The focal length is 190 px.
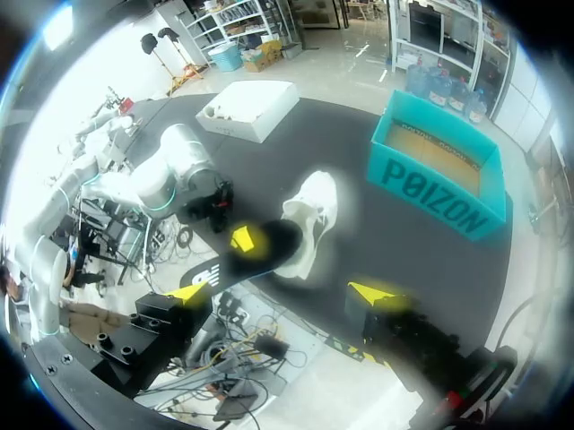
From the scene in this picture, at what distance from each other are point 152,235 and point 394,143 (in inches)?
84.14

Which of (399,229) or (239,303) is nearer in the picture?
(399,229)

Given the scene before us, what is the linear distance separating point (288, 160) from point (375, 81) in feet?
7.451

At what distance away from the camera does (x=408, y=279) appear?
369mm

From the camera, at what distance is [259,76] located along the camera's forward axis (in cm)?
239.3

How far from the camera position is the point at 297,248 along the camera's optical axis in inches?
14.41

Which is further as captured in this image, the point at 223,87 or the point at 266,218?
the point at 223,87

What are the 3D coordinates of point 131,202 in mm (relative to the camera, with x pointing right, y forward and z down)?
(-366, 358, -38)

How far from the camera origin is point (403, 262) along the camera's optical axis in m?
0.387

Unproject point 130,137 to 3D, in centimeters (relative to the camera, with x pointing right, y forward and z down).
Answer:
(-147.6, 130.2, -78.7)

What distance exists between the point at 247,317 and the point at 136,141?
63.34 inches

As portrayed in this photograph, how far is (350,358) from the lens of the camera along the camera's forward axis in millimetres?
869

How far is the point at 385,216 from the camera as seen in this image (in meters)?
0.443

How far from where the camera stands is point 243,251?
321mm

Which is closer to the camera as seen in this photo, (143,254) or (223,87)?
(143,254)

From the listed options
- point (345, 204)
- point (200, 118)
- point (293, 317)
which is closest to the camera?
point (345, 204)

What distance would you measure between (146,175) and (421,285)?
2.276 ft

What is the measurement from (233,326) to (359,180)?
43.29 inches

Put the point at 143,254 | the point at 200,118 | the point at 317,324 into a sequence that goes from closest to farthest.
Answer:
the point at 317,324 → the point at 200,118 → the point at 143,254

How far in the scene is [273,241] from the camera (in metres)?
0.352

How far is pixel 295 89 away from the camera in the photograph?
0.649m

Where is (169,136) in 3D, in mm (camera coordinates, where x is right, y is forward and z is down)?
(-275, 379, -200)

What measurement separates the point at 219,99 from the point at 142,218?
1680 mm
